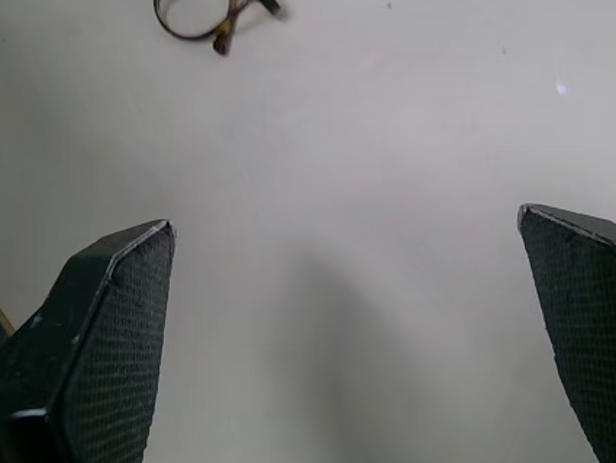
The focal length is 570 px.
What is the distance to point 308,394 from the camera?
153mm

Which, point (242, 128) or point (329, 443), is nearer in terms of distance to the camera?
point (329, 443)

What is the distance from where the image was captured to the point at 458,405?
140 mm

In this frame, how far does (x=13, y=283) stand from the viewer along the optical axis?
0.607 ft

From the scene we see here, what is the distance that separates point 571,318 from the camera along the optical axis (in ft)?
0.279

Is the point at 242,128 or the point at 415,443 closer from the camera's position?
the point at 415,443

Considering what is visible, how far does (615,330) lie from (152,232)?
6.6 cm

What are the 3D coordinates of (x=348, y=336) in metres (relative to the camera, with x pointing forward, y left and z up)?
(0.159, -0.011, -0.029)

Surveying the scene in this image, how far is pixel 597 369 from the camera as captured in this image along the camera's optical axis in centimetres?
7.8

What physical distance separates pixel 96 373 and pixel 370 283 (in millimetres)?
111

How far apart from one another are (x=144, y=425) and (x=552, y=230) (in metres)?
0.067

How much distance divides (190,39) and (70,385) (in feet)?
0.678

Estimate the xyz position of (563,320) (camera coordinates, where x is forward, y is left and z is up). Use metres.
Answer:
(0.088, -0.038, -0.013)

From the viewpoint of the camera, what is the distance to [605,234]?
0.260 ft

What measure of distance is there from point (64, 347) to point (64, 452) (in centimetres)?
1.1

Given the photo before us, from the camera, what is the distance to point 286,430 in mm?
148

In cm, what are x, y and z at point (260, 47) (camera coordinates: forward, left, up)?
(23.3, 2.0, 7.7)

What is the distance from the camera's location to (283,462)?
0.144 metres

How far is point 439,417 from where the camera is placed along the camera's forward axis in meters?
0.141
